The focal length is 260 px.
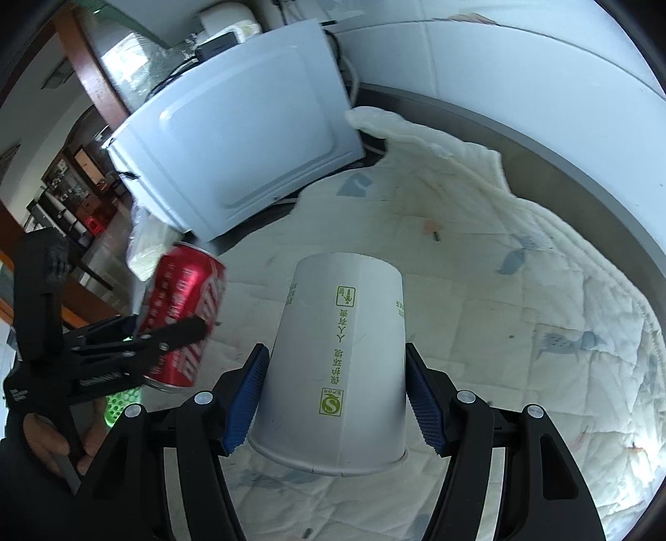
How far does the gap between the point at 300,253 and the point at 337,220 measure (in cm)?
6.0

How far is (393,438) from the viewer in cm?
8.1

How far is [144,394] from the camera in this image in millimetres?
262

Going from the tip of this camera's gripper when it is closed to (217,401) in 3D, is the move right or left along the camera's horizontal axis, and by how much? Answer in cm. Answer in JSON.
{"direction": "left", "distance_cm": 3.7}

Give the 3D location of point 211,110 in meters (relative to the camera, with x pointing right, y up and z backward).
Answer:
(-0.144, 0.211, -0.231)

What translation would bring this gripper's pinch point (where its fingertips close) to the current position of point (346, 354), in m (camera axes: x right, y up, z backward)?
(0.005, 0.011, 0.038)

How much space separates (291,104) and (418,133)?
173 millimetres

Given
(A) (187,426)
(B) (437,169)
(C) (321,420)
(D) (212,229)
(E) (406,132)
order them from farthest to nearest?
(D) (212,229), (B) (437,169), (E) (406,132), (C) (321,420), (A) (187,426)

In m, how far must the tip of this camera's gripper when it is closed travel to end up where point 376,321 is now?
0.04

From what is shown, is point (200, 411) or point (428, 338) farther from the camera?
point (428, 338)

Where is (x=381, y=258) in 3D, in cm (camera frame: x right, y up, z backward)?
(5.4, 2.7, -26.5)

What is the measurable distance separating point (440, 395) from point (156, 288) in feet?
0.62

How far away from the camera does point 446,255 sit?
0.800 feet

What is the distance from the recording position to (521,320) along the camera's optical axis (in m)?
0.18

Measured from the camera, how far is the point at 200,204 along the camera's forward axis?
319mm

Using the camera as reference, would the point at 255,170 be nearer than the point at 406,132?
No

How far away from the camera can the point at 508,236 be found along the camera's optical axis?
21.5cm

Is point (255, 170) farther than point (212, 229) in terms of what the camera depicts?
No

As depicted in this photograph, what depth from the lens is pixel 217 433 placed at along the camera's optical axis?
60mm

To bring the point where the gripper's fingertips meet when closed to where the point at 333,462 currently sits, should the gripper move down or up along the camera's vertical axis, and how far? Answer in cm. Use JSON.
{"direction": "down", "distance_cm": 2.2}

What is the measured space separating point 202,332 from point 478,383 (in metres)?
0.22

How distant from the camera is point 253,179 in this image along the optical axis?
1.074 feet

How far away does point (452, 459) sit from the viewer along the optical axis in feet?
0.17

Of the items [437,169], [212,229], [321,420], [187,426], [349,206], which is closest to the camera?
[187,426]

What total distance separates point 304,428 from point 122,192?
685.1 centimetres

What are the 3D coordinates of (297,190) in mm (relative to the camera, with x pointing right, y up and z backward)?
(-51, 144, -370)

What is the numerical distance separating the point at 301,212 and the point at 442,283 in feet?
0.68
